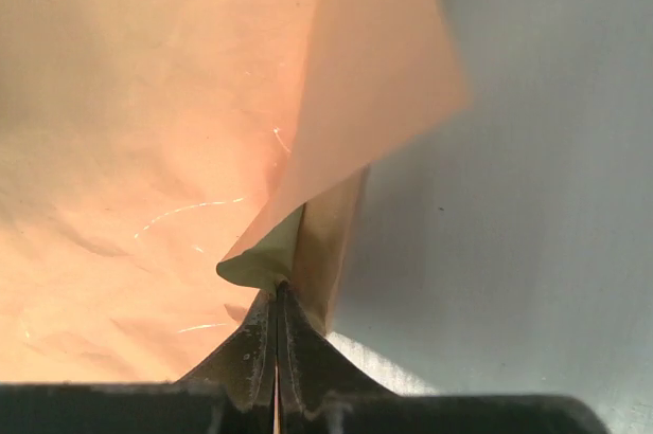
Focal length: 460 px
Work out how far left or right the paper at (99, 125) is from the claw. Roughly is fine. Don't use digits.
Seven centimetres to the left.
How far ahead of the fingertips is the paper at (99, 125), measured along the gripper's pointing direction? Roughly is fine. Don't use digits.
Six centimetres.
